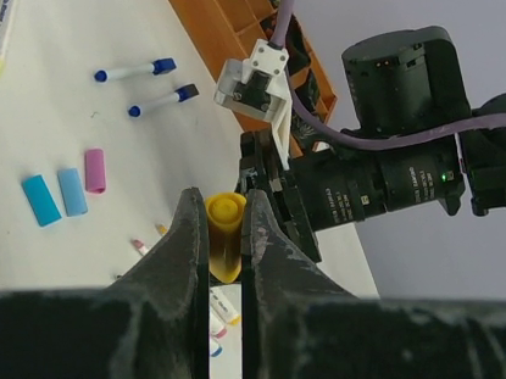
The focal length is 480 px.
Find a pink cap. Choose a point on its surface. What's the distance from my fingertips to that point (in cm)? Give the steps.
Where the fingertips would meet: at (227, 199), depth ≈ 14.9 cm
Pink cap: at (94, 156), depth ≈ 33.5 cm
Ahead = object depth − fingertip depth = 33.5 − 14.9 = 18.6 cm
Right of the fingertips ≈ -9.7 cm
Down from the fingertips ≈ -0.6 cm
Total distance = √(ahead² + right² + down²) = √(18.6² + (-9.7)² + (-0.6)²) = 21.0 cm
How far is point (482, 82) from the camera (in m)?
0.743
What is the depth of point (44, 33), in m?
0.347
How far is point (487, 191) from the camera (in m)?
0.294
